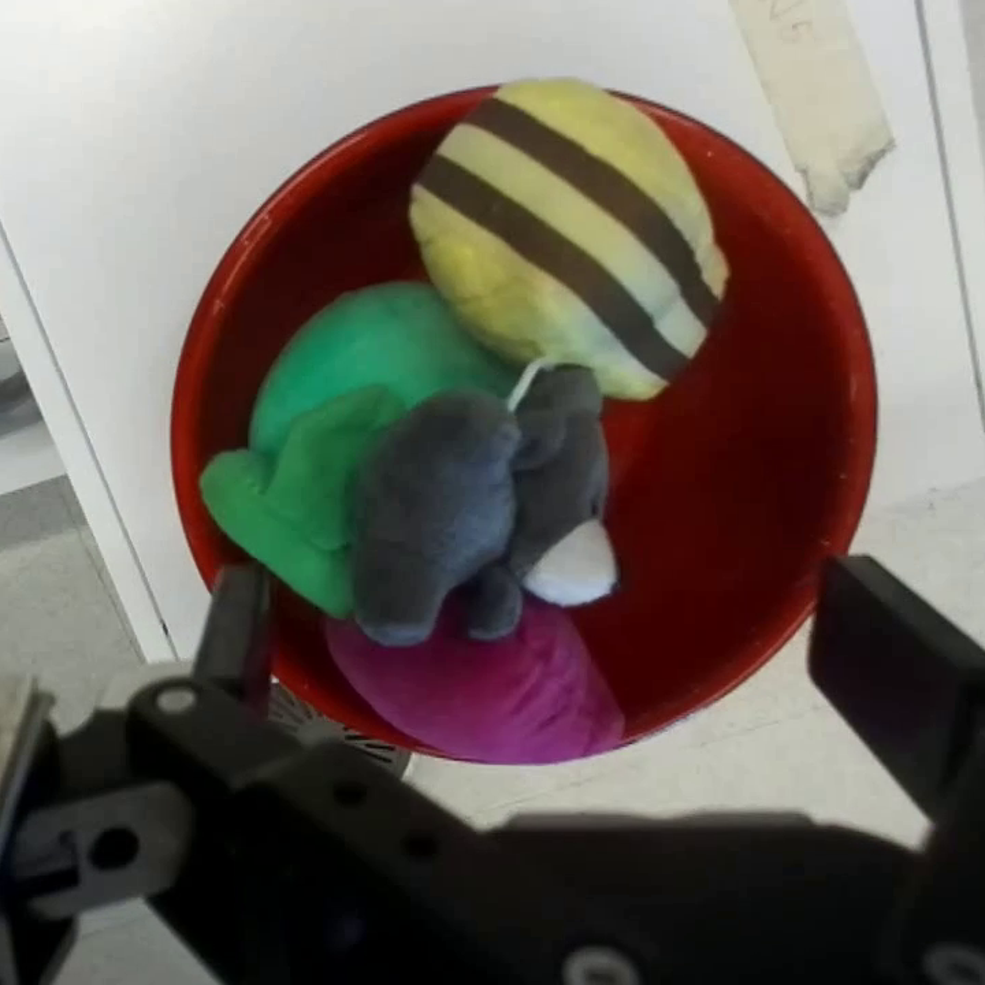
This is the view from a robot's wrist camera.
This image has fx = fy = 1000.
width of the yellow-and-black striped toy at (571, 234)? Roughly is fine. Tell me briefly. Best guess: 5cm.
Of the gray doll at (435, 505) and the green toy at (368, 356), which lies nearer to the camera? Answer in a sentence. The gray doll is in front.
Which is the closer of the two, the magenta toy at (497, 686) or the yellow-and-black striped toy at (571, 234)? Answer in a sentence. That's the yellow-and-black striped toy.
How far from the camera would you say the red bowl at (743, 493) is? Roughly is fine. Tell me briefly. About 25cm.
